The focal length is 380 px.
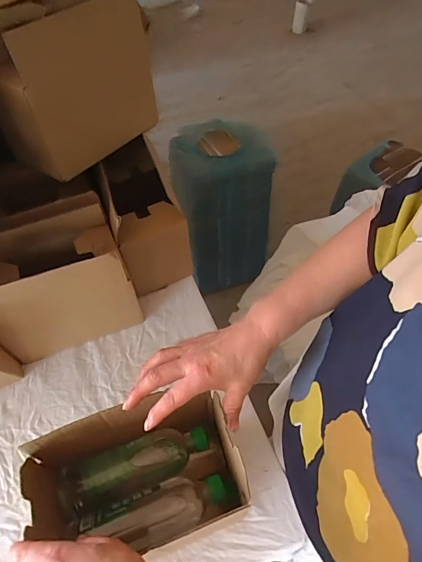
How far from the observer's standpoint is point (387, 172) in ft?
4.182

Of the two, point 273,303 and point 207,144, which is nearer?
point 273,303

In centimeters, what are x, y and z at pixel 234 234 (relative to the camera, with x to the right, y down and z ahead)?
(8.6, -17.5, 142.3)

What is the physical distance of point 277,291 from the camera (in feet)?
1.343

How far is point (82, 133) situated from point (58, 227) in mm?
243

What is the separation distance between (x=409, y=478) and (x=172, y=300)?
587 mm

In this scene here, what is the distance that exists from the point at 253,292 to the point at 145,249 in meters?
0.520

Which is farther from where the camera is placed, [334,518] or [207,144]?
[207,144]

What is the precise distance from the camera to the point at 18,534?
55.6 cm

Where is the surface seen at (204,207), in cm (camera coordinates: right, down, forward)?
(-2.2, -24.6, 128.0)

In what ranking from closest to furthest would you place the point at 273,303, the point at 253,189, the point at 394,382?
1. the point at 394,382
2. the point at 273,303
3. the point at 253,189

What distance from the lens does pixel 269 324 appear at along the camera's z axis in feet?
1.303

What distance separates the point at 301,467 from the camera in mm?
362

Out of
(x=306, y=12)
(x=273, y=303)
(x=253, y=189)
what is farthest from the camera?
(x=306, y=12)

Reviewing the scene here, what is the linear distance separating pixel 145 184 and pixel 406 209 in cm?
53.4

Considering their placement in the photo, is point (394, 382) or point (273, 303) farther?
point (273, 303)

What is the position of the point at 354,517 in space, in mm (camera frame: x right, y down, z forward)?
(109, 180, 290)

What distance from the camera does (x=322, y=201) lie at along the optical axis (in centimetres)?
177.7

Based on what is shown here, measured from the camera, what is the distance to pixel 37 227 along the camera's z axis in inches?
24.65

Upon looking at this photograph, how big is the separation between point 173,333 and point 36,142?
0.404 m

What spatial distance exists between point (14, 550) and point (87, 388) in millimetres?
337

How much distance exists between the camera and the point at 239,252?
1488 millimetres

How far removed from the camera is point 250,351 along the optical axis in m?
0.399
